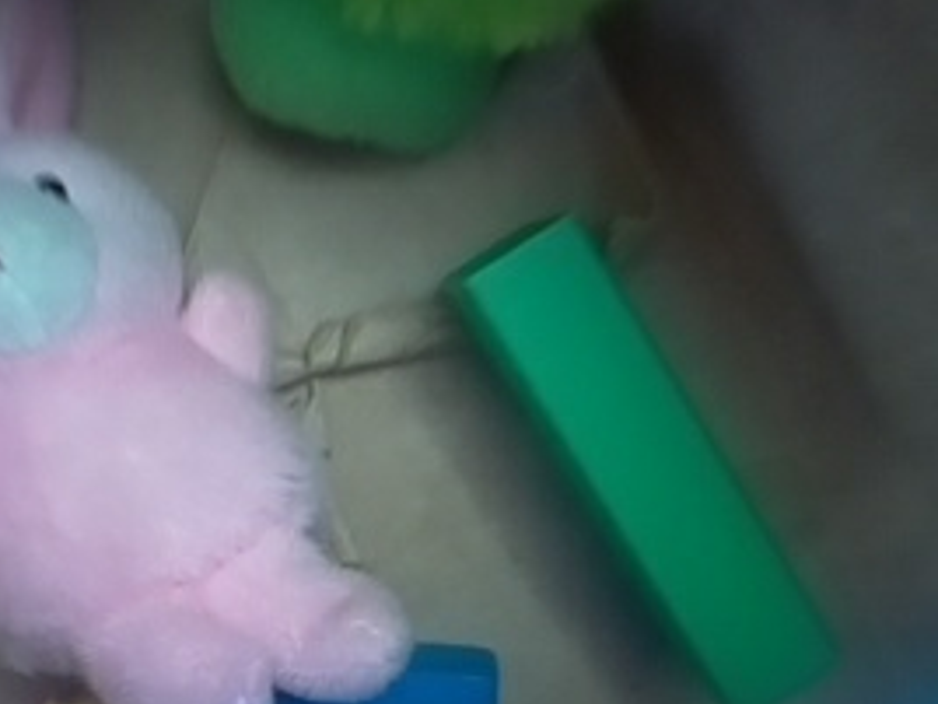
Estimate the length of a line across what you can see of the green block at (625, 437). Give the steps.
True span ~ 6.4 cm
Edges: (511, 247), (782, 697)
Span in pixels = sqrt((782 - 511)**2 + (697 - 247)**2) = 525 px
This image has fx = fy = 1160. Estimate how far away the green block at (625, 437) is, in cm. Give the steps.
Distance = focal length * true span / span in pixels = 1160 * 6.4 / 525 = 14.1 cm
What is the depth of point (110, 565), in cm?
12.3
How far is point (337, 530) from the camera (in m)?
0.17
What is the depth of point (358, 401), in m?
0.17
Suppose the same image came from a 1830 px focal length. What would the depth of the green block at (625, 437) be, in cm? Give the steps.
Distance = focal length * true span / span in pixels = 1830 * 6.4 / 525 = 22.3 cm
